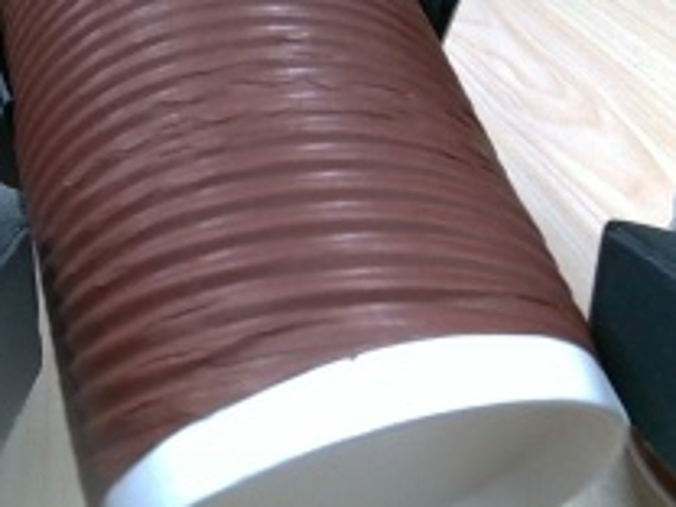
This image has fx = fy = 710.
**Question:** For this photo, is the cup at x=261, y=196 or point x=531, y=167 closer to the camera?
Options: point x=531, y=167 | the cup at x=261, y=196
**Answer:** the cup at x=261, y=196

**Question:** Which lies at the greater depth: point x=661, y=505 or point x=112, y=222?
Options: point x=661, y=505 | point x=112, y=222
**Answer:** point x=661, y=505

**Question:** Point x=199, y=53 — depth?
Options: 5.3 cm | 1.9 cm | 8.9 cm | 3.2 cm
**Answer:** 8.9 cm

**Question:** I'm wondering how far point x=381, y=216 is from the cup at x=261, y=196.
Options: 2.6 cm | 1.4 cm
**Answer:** 1.4 cm

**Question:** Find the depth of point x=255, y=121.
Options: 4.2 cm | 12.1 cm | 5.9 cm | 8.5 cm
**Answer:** 8.5 cm

